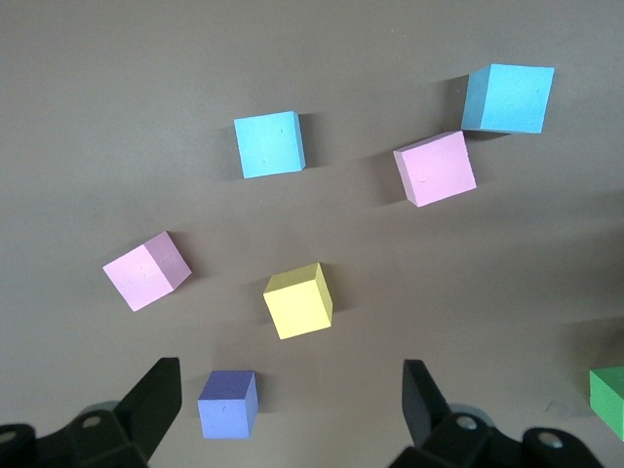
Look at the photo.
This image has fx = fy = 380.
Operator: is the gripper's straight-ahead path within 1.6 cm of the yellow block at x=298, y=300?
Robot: No
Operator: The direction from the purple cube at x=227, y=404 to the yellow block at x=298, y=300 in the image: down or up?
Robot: Up
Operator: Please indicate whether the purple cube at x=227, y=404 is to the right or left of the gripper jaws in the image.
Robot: Left
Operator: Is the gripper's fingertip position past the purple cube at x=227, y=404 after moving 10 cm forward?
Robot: No
